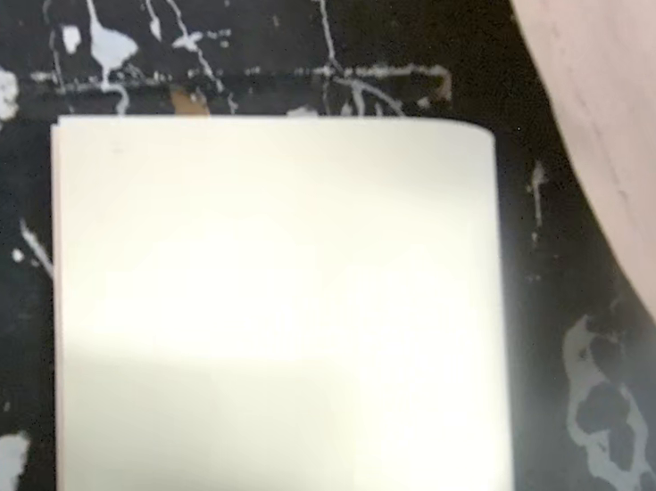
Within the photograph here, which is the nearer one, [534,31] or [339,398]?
[339,398]

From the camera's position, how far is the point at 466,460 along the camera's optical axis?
0.111 meters

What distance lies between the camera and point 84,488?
86 mm

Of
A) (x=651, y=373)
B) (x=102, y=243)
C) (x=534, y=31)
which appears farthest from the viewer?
(x=651, y=373)

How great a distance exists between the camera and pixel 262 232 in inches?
4.03

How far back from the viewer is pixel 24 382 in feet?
0.291

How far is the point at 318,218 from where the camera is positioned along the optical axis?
0.107 metres

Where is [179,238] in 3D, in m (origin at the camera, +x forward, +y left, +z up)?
(0.097, 0.025, 0.001)

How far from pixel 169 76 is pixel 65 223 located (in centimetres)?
3.4

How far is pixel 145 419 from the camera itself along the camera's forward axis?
0.298ft

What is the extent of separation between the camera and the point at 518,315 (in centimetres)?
14.4

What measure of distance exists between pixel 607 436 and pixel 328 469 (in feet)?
0.279

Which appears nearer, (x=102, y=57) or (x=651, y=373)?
(x=102, y=57)

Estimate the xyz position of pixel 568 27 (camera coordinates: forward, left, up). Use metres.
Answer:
(0.140, -0.048, 0.041)

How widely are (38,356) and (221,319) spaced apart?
31 millimetres

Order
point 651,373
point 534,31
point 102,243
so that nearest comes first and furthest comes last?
point 102,243 < point 534,31 < point 651,373

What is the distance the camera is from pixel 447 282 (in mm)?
115

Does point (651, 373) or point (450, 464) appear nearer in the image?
point (450, 464)

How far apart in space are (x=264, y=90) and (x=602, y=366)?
0.336 ft

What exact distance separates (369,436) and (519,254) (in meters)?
0.062

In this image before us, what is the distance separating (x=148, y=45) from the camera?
0.108m

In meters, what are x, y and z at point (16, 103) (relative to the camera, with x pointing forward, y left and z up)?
(0.095, 0.052, 0.022)
